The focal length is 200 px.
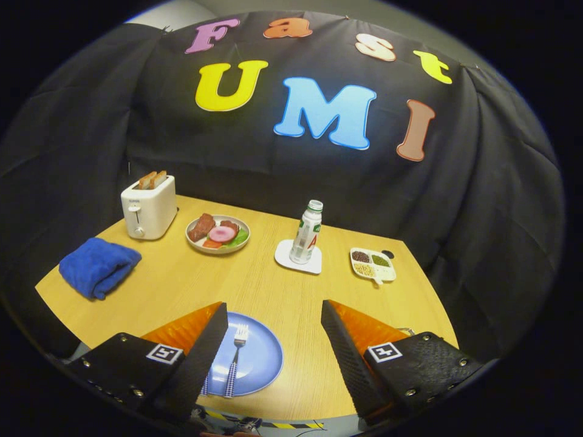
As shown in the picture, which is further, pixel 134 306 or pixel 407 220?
pixel 407 220

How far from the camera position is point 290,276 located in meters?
0.48

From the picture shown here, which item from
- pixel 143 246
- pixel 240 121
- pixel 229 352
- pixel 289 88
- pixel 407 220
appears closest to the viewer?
pixel 229 352

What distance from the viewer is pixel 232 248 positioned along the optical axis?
1.680 feet

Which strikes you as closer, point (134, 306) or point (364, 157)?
point (134, 306)

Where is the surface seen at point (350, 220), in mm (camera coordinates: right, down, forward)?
(242, 8, 796)

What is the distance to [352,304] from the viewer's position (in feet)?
1.38

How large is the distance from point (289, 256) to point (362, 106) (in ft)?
2.12

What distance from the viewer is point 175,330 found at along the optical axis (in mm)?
82

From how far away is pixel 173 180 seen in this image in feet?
1.84

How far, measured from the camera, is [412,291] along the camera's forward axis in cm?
49.8

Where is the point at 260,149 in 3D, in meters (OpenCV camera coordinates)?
(-0.113, -0.298, 0.702)

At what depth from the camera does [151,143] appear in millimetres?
717

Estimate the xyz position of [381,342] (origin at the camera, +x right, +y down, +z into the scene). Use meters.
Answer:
(0.048, 0.072, 0.076)

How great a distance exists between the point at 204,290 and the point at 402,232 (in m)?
0.81

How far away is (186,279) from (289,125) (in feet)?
2.12

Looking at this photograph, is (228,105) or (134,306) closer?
(134,306)

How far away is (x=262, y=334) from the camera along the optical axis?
291 millimetres

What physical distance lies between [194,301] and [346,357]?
0.36 meters

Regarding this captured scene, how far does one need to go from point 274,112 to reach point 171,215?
1.803 feet

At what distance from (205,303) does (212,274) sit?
0.10 metres

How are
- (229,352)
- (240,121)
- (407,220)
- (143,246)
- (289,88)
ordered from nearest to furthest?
1. (229,352)
2. (143,246)
3. (289,88)
4. (240,121)
5. (407,220)

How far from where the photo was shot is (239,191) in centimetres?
79.3
